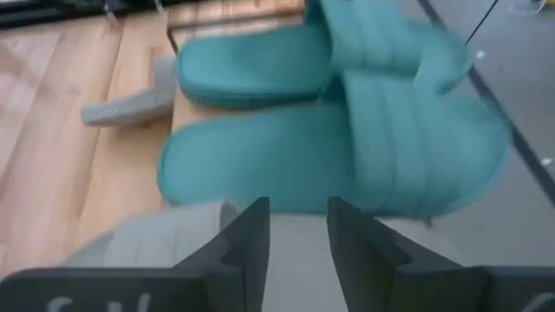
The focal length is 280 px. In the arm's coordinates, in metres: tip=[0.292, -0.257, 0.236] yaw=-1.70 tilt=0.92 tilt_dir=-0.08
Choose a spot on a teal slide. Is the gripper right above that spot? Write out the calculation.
Teal slide: pixel (263, 69)
Where the gripper would land: (300, 252)
Error right in the image ~ -0.026 m
Error up in the image ~ 0.160 m
Image right, in the arm's axes = (cos(yaw), sin(yaw)) = (cos(-1.70), sin(-1.70)) = (-0.129, -0.992)
Image up, in the arm's axes = (-sin(yaw), cos(yaw)) = (0.992, -0.129)
Move = error right * image right + error up * image up = -0.026 * (-0.129, -0.992) + 0.160 * (0.992, -0.129) = (0.162, 0.005) m
Goal = tip + move = (0.292, -0.257) + (0.162, 0.005) = (0.454, -0.252) m
Length of the move = sqrt(0.162**2 + 0.005**2) = 0.162 m
Lined up (within 0.02 m)? 0.162 >= 0.02, so no
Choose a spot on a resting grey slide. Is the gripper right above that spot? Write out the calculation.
Resting grey slide: pixel (130, 111)
Where the gripper would land: (300, 252)
Error right in the image ~ -0.222 m
Error up in the image ~ 0.217 m
Image right, in the arm's axes = (cos(yaw), sin(yaw)) = (cos(-1.70), sin(-1.70)) = (-0.129, -0.992)
Image up, in the arm's axes = (-sin(yaw), cos(yaw)) = (0.992, -0.129)
Move = error right * image right + error up * image up = -0.222 * (-0.129, -0.992) + 0.217 * (0.992, -0.129) = (0.244, 0.192) m
Goal = tip + move = (0.292, -0.257) + (0.244, 0.192) = (0.536, -0.065) m
Length of the move = sqrt(0.244**2 + 0.192**2) = 0.310 m
Lined up (within 0.02 m)? 0.310 >= 0.02, so no
